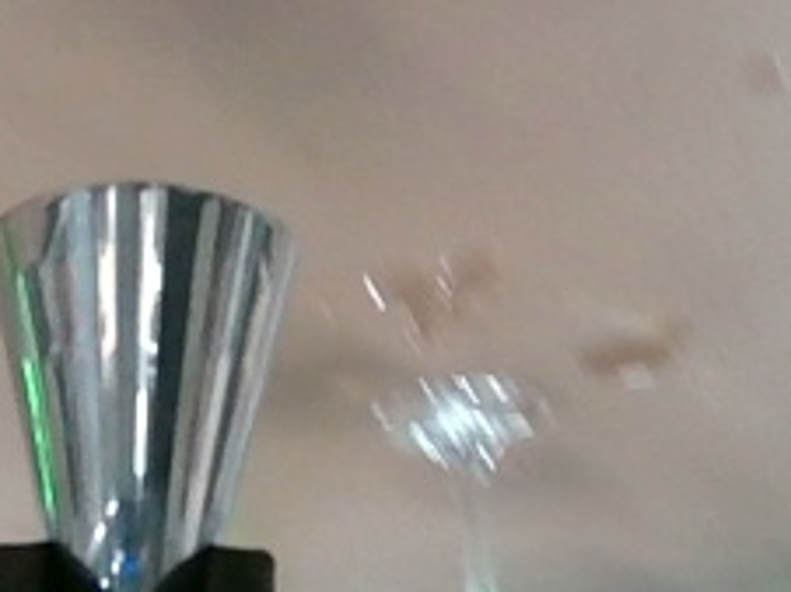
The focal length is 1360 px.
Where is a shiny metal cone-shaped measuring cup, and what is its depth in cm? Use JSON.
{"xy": [134, 359], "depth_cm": 15.4}
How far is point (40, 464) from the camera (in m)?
0.157
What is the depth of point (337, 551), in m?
0.686
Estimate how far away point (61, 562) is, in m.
0.151
